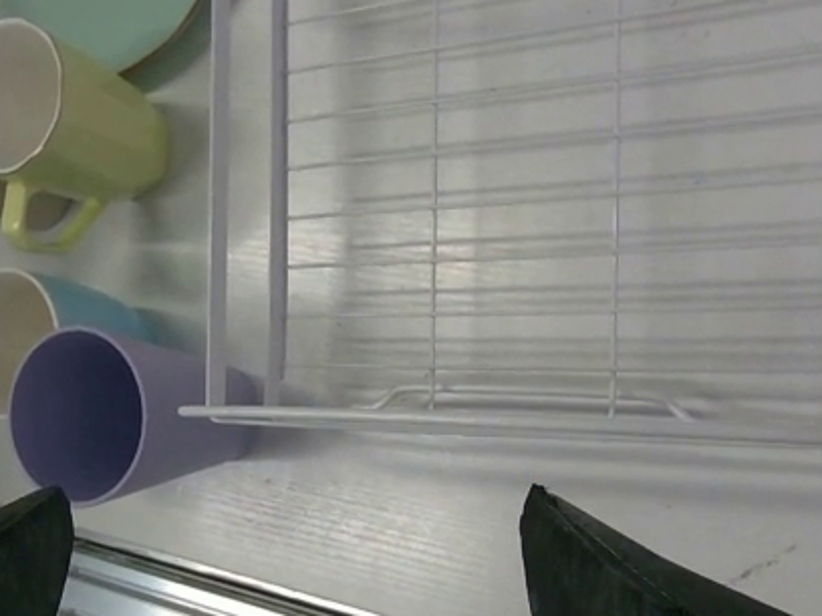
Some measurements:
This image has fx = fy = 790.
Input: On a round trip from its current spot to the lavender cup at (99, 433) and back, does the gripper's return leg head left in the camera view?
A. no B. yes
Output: A.
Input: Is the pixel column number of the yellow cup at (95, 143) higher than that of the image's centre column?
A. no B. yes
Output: A.
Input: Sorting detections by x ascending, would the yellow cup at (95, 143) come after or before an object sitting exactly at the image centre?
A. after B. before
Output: B.
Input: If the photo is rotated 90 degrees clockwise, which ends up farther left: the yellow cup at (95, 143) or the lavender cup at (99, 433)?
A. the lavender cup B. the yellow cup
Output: A.
